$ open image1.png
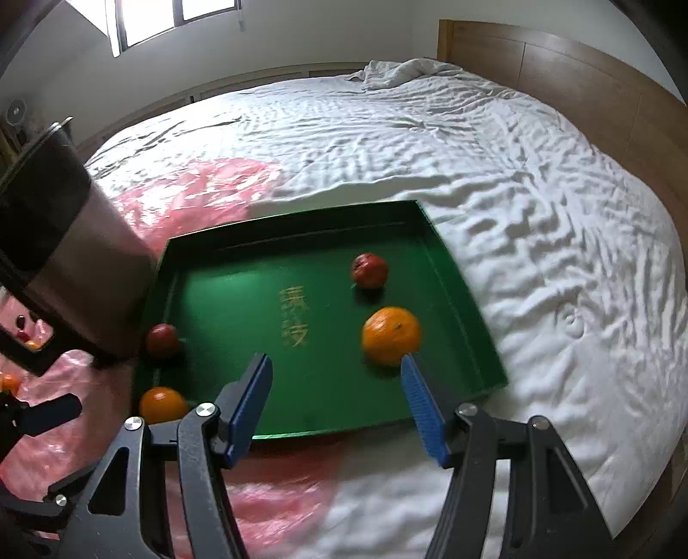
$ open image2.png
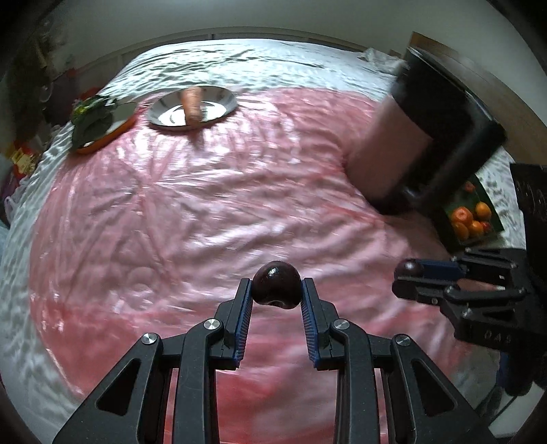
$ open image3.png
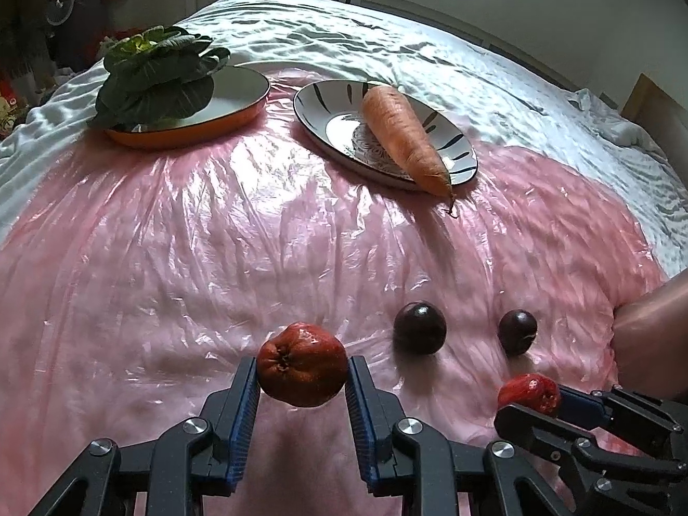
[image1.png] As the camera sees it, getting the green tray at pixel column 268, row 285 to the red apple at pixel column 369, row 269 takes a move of 94 mm right, 15 mm up and 26 mm back.
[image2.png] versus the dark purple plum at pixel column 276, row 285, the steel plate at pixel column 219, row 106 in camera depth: farther
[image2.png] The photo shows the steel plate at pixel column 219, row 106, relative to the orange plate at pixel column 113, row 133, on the right.
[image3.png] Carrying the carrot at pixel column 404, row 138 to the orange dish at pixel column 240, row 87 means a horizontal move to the left in the frame.
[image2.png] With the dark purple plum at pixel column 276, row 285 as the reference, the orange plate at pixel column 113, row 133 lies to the left in the picture.
